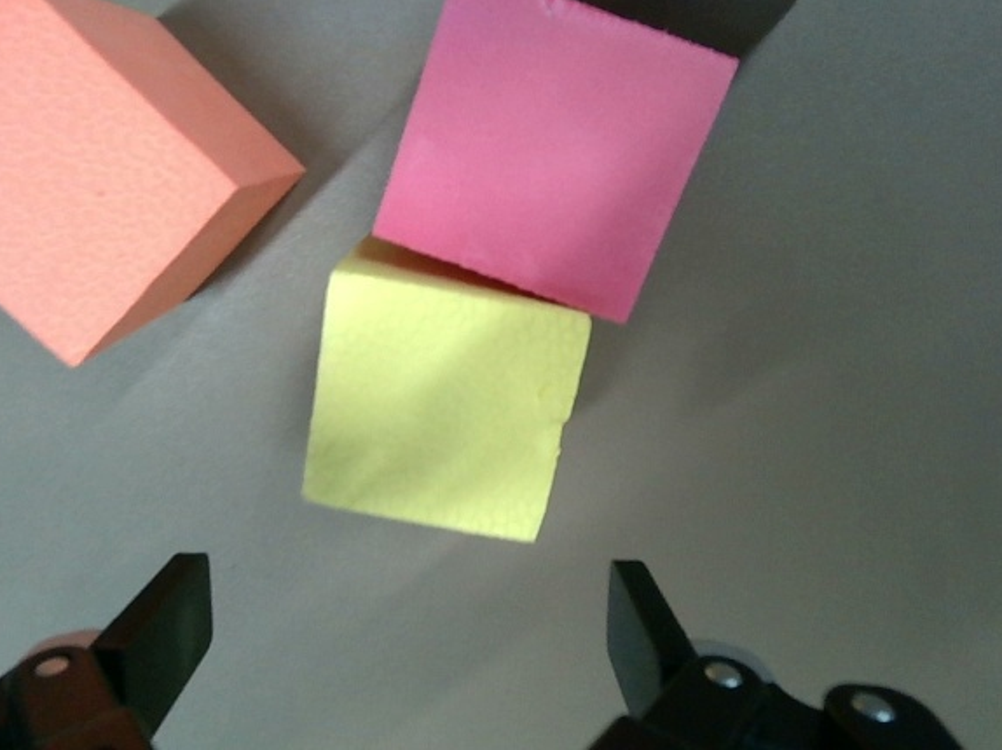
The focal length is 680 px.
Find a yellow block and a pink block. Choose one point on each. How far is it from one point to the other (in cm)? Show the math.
Yellow block: at (449, 370), depth ≈ 15.3 cm
Pink block: at (561, 121), depth ≈ 14.0 cm
Difference across the image ≈ 5.7 cm
Depth difference = 15.3 - 14.0 = 1.3 cm
Straight-line distance = √(difference across the image² + depth difference²) = √(5.7² + 1.3²) = 5.8 cm
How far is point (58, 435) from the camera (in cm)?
22.8
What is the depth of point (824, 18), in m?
0.19
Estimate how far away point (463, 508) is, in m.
0.16
